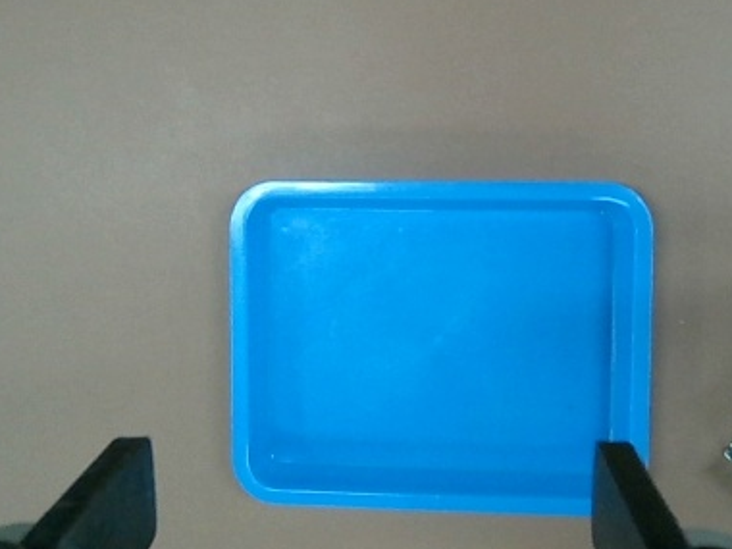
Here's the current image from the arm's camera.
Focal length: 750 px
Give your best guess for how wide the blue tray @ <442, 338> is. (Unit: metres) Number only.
0.331
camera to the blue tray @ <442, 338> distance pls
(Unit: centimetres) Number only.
61.8
